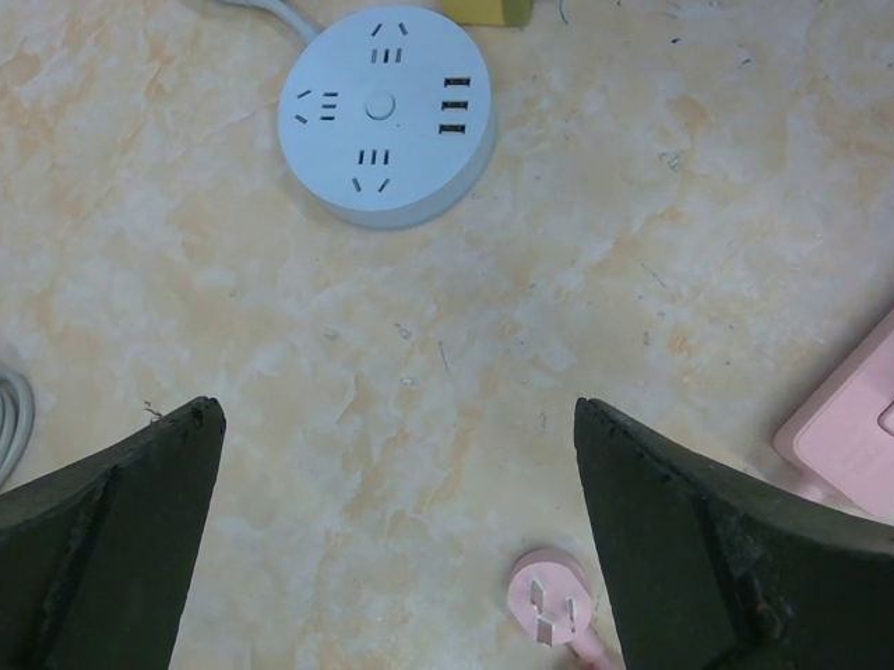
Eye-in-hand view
Question: What side-to-side motion aligns the claw with the pink power strip (cm)?
Answer: Best guess: 18.7 centimetres to the right.

